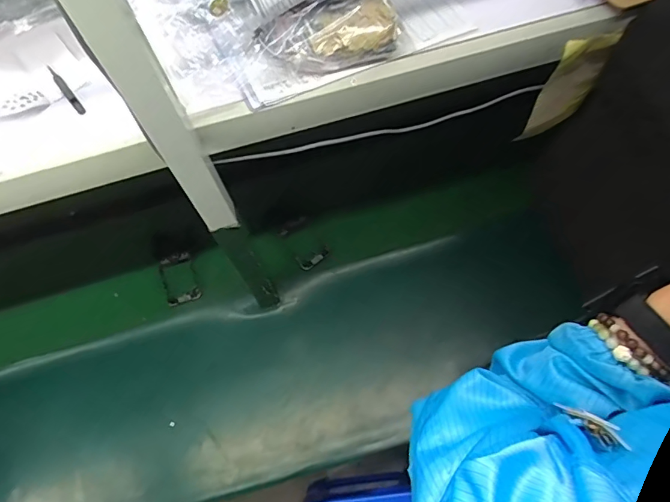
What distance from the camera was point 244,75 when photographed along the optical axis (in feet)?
1.825

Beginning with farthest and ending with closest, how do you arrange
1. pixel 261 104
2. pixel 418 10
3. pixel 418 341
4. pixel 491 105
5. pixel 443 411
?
pixel 418 341 > pixel 491 105 > pixel 418 10 > pixel 261 104 > pixel 443 411

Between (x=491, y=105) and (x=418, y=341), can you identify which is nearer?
(x=491, y=105)

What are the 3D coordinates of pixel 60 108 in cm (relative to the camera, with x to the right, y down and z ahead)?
(-34.8, -18.1, 58.0)

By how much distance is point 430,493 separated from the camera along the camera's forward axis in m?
0.291

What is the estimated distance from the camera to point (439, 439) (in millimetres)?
328

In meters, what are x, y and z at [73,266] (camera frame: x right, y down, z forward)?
(-0.662, 0.039, 1.158)

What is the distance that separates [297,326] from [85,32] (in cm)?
64.6

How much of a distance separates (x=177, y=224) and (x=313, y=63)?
507 millimetres

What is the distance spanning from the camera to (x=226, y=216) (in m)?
0.631

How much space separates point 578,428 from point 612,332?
0.314 ft

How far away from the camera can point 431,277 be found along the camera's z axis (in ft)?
2.803

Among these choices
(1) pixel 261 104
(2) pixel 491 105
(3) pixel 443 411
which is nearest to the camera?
(3) pixel 443 411

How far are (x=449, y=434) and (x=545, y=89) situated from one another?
53.5 cm

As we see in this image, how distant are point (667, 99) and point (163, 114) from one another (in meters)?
0.581

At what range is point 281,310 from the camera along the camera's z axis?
2.971ft

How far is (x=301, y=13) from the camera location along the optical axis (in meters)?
0.539

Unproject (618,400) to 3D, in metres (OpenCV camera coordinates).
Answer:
(0.213, 0.113, 0.344)

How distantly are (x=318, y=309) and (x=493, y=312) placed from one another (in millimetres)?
332

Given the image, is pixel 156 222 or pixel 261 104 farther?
pixel 156 222

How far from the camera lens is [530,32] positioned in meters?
0.556

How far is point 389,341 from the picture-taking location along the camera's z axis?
90.8 centimetres

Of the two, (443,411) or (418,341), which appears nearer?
(443,411)
